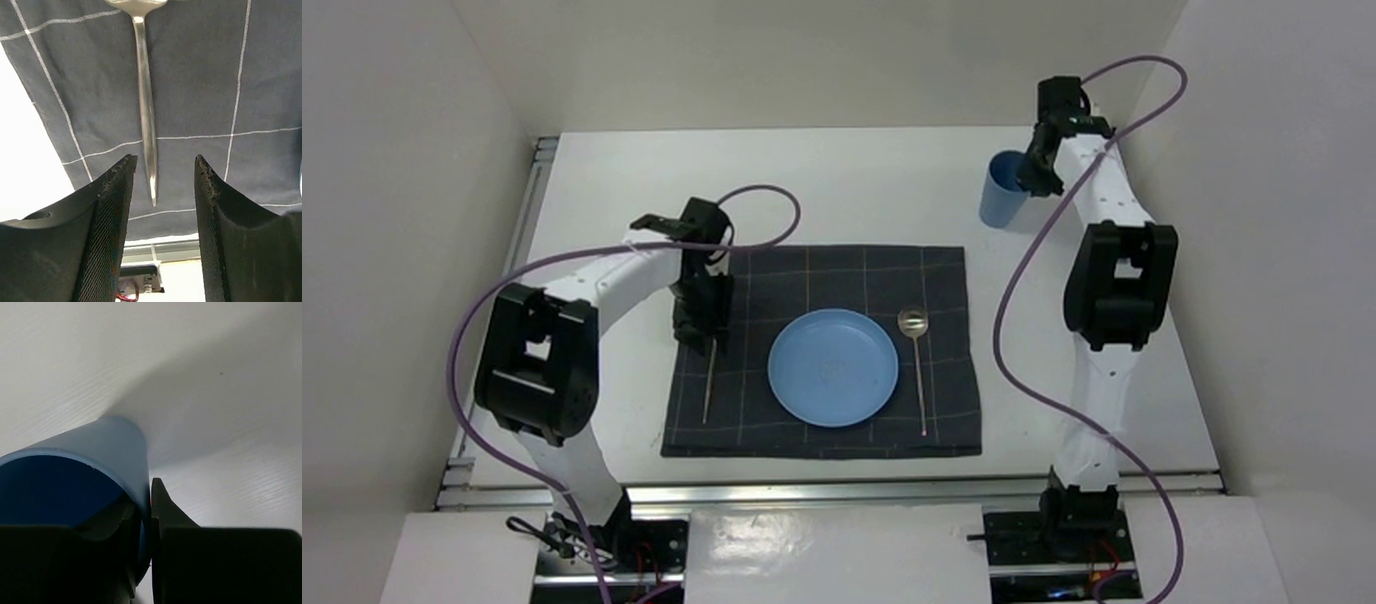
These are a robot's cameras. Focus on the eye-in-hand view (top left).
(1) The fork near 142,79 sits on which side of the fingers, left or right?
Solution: left
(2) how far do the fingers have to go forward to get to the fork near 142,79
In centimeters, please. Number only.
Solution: 3.2
